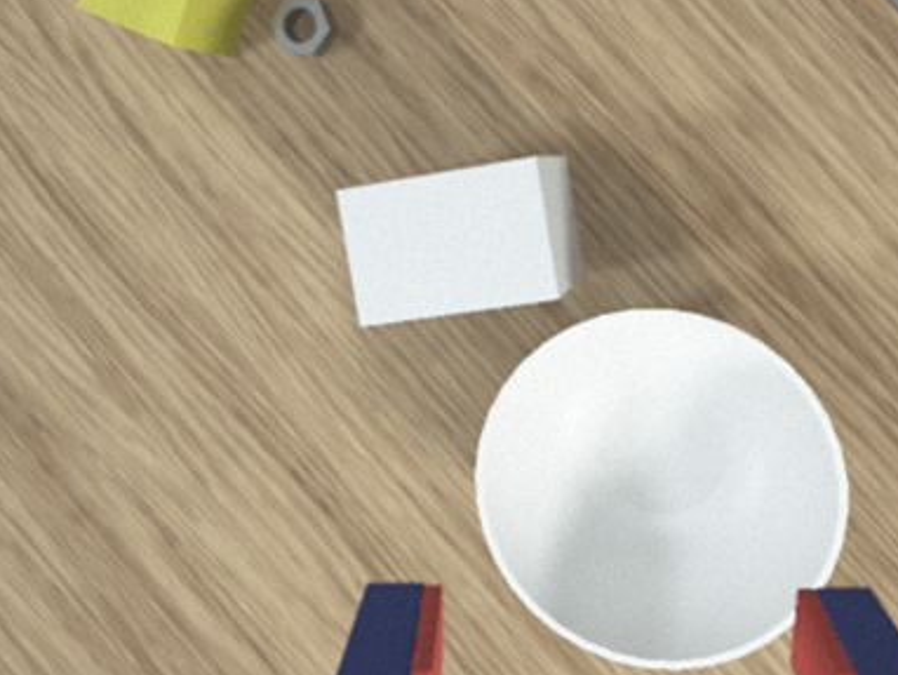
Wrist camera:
image from the wrist: is it up or down to get on the nut
Answer:
Up.
Please report the distance between the lens and pixel (647, 459). Round it.
Answer:
Roughly 0.46 m.
Is the bowl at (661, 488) leftwards compared to the claw? Yes or no?
Answer:
No.
Say whether the arm needs to shift left or right to align with the nut.
Answer:
Left.
